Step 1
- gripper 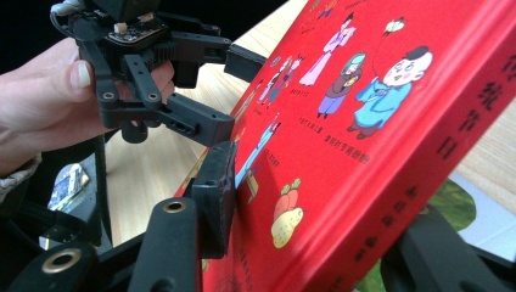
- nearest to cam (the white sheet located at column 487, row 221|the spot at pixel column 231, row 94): white sheet located at column 487, row 221
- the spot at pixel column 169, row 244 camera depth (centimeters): 6
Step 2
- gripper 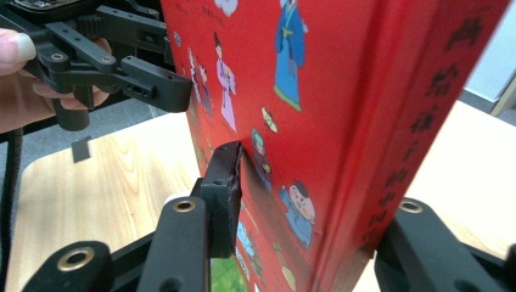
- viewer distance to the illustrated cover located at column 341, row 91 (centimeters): 5
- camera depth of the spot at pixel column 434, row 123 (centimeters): 4
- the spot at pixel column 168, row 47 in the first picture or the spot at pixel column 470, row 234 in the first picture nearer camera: spot at pixel column 470, row 234 in the first picture
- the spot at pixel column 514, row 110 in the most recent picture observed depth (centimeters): 130
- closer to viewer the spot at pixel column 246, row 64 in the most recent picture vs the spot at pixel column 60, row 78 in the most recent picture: spot at pixel column 246, row 64 in the most recent picture
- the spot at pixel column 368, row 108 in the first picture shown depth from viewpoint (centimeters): 7
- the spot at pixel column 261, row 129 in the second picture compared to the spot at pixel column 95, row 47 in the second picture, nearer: spot at pixel column 261, row 129 in the second picture
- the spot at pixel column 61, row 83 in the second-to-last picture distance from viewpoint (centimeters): 17
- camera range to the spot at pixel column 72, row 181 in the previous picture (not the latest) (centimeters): 143
